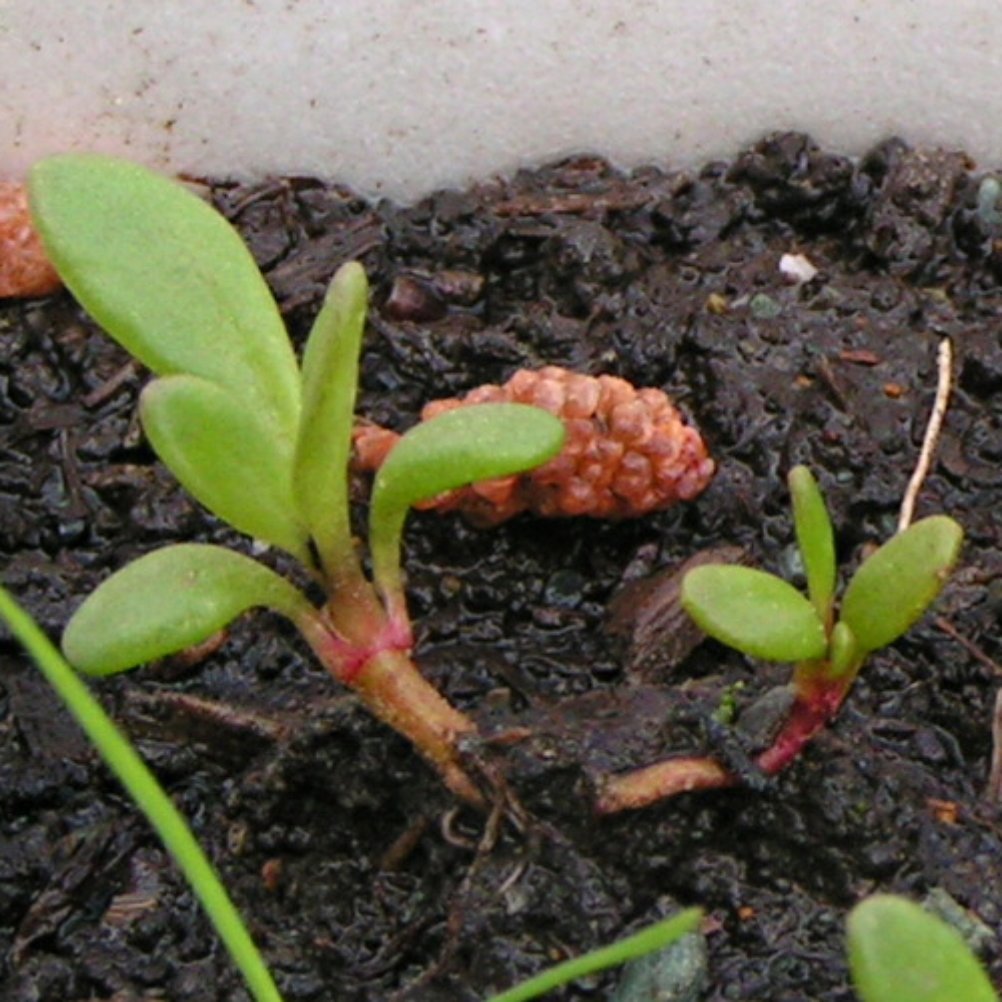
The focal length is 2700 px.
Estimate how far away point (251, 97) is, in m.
0.144
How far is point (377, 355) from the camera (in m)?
0.140
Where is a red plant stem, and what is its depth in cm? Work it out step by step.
Pixel: (718, 774)
Edge pixels: (600, 812), (848, 690)
Apparent span = sqrt((848 - 600)^2 + (812 - 690)^2) = 276 px
Physical span: about 1.2 cm
Depth = focal length * physical span / apparent span = 2700 * 1.2 / 276 = 11.7 cm
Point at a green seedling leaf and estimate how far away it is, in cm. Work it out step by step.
Pixel: (329, 419)
Edge pixels: (329, 572), (341, 267)
Apparent span = sqrt((341 - 329)^2 + (572 - 267)^2) = 305 px
Physical span: about 1.3 cm
Depth = focal length * physical span / apparent span = 2700 * 1.3 / 305 = 11.5 cm
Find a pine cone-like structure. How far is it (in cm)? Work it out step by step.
Pixel: (592, 457)
Edge pixels: (355, 453), (704, 449)
Apparent span = sqrt((704 - 355)^2 + (453 - 449)^2) = 349 px
Physical span: about 1.7 cm
Depth = focal length * physical span / apparent span = 2700 * 1.7 / 349 = 13.2 cm
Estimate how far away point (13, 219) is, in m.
0.140
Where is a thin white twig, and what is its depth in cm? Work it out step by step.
Pixel: (930, 433)
Edge pixels: (902, 530), (948, 339)
Apparent span = sqrt((948 - 902)^2 + (530 - 339)^2) = 196 px
Physical span: about 1.0 cm
Depth = focal length * physical span / apparent span = 2700 * 1.0 / 196 = 13.8 cm
